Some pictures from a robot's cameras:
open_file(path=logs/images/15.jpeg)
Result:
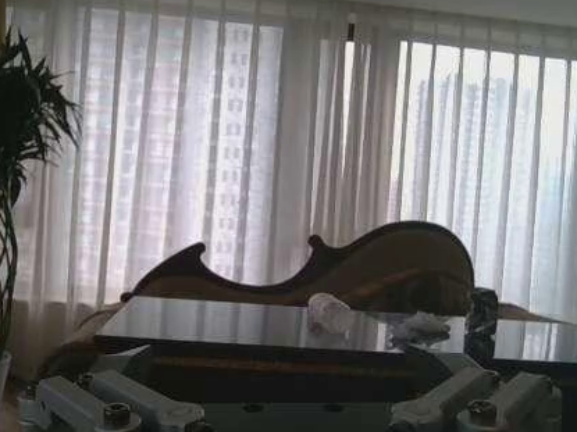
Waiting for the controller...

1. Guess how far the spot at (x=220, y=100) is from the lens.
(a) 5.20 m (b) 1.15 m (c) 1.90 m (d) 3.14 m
d
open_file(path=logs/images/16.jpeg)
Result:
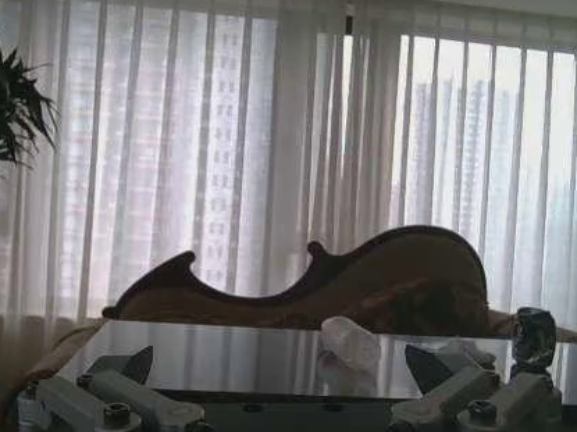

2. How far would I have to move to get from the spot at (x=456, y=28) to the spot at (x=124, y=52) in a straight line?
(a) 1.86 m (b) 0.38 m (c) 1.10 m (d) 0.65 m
a
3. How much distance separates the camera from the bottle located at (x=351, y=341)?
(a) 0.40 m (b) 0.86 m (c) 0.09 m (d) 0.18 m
b
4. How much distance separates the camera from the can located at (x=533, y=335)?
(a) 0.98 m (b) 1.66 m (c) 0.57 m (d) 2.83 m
a
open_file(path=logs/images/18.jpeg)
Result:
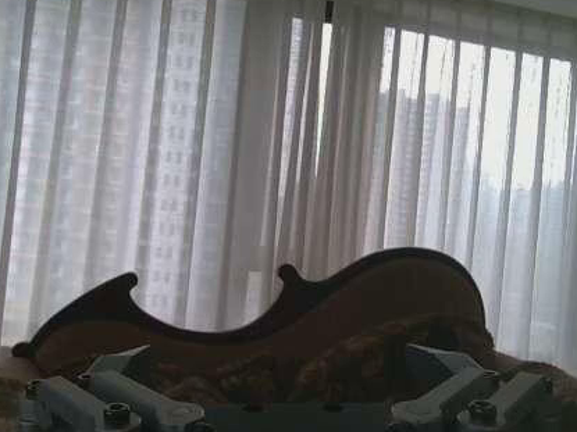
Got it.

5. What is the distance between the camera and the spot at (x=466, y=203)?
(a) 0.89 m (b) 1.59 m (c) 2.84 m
c
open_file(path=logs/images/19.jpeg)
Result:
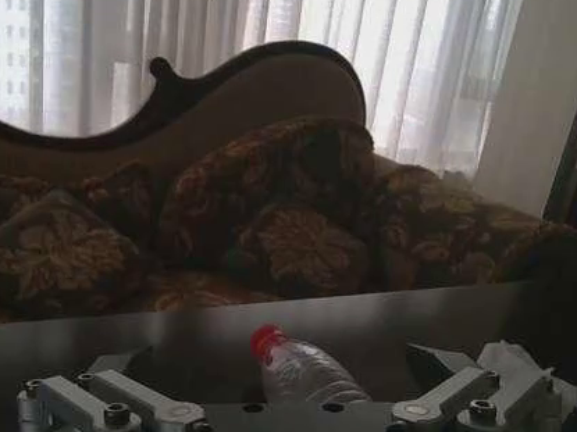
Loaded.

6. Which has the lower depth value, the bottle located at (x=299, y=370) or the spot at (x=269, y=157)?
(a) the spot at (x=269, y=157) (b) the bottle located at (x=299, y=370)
b
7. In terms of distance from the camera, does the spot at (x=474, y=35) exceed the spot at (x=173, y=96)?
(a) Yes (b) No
a
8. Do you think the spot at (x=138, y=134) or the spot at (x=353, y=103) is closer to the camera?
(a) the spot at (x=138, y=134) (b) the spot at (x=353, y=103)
a
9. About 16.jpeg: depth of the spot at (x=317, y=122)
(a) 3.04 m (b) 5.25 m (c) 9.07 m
a
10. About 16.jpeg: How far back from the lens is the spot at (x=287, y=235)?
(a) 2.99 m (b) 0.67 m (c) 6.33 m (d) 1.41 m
a
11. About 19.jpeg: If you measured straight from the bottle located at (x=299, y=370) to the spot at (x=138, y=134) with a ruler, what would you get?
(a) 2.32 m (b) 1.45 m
b
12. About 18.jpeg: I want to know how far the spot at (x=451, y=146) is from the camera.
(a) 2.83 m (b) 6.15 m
a
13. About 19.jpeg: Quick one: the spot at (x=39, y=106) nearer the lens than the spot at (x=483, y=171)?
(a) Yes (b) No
a
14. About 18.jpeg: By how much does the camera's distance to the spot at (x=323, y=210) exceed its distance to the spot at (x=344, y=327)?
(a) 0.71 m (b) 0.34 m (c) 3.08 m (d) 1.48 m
a
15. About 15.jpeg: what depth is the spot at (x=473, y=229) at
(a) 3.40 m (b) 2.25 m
a
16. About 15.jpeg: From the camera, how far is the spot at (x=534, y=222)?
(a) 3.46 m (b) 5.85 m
a
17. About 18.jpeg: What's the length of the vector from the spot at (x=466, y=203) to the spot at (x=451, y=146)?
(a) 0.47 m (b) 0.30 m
b
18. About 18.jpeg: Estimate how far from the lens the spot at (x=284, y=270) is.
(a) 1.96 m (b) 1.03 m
a
